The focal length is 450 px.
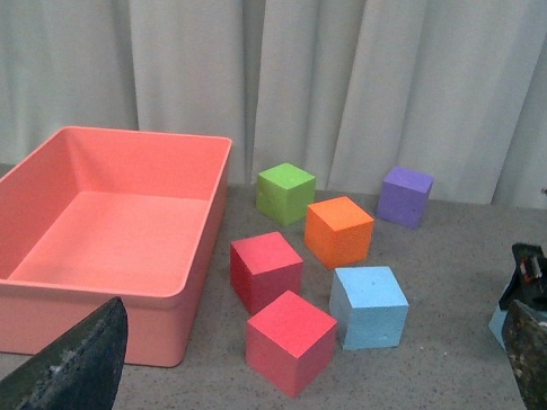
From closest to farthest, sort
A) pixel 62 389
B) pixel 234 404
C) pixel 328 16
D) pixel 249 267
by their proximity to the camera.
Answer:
1. pixel 62 389
2. pixel 234 404
3. pixel 249 267
4. pixel 328 16

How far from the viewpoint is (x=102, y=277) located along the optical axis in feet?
1.715

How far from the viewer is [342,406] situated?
39.4cm

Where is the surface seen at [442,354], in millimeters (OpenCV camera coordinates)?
(174, 154, 454)

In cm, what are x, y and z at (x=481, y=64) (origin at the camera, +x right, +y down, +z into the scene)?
(28.3, -19.1, 62.4)

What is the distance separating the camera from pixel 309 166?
0.738 metres

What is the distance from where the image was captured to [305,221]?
2.148 feet

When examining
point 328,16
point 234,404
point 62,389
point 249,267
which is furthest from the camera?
point 328,16

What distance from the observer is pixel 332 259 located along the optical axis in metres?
0.556

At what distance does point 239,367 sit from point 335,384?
0.092 m

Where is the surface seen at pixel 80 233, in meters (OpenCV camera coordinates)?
(-0.257, 0.039, 0.595)

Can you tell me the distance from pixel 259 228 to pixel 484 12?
406mm

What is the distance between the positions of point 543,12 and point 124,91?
0.593m

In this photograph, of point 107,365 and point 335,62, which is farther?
point 335,62

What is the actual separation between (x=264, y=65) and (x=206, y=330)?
374 mm

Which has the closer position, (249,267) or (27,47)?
(249,267)

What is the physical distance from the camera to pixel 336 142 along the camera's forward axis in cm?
69.2

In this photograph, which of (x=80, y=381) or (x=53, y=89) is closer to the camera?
(x=80, y=381)

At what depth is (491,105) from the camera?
2.120 feet

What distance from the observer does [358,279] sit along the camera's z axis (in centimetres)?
45.7

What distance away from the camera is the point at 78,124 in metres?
0.711

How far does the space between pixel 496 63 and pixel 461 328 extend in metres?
0.363

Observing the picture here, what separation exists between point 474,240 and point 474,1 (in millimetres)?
317
